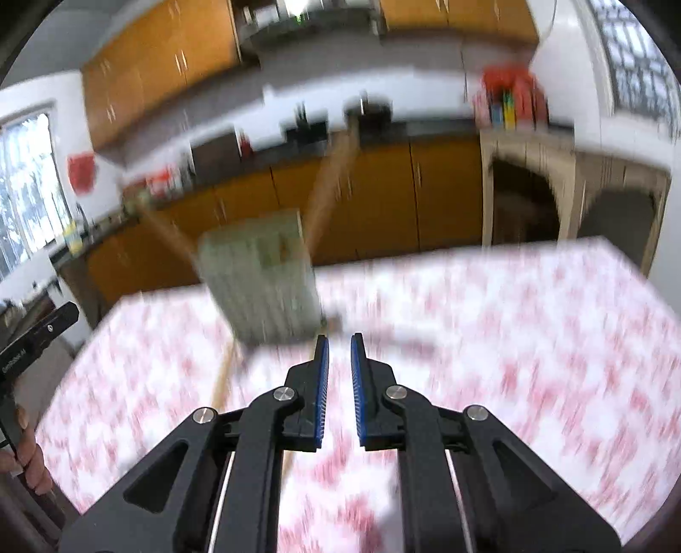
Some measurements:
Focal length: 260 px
The range from the camera to the spot at pixel <285, 61> is 4.5 ft.
The difference in camera distance, the spot at pixel <291, 114> minus the spot at pixel <415, 202>, is 0.7 ft.
Seen from the camera, the spot at pixel <258, 121> lies at a depth of 5.4 ft.
